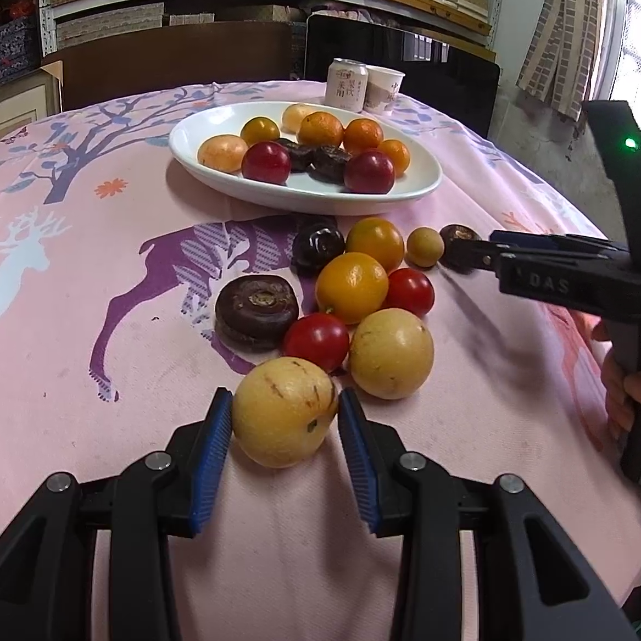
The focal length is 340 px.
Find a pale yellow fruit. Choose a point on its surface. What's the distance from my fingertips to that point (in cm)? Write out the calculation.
Where the fingertips would meet: pixel (283, 403), depth ≈ 13.1 cm
Pale yellow fruit: pixel (284, 407), depth ≈ 10.5 cm
Ahead = object depth - fingertip depth = 10.5 - 13.1 = -2.6 cm
Right of the fingertips ≈ 0.0 cm
Down from the fingertips ≈ -0.5 cm
Total distance = √(ahead² + right² + down²) = √((-2.6)² + 0.0² + (-0.5)²) = 2.6 cm
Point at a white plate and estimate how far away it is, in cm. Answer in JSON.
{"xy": [302, 194], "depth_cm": 20.0}
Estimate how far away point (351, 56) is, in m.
2.19
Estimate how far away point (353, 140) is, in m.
0.29
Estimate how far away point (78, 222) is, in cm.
22.8
